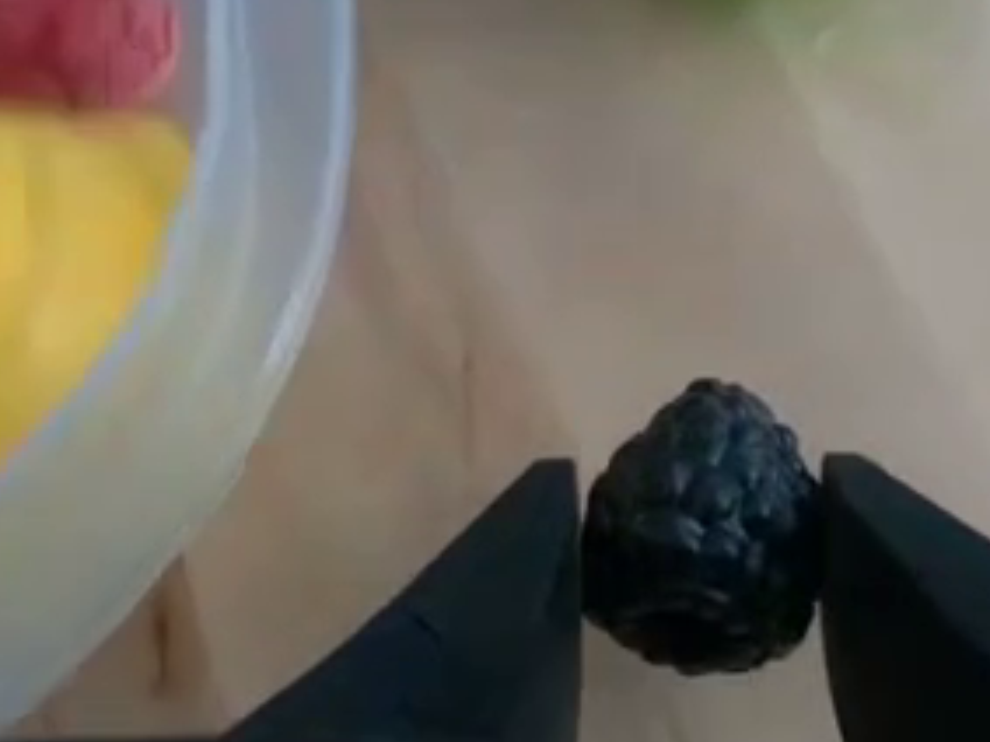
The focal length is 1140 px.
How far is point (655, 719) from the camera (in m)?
0.120
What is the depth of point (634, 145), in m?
0.150
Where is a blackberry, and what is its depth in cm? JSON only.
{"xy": [701, 533], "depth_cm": 9.8}
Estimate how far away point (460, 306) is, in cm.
13.9
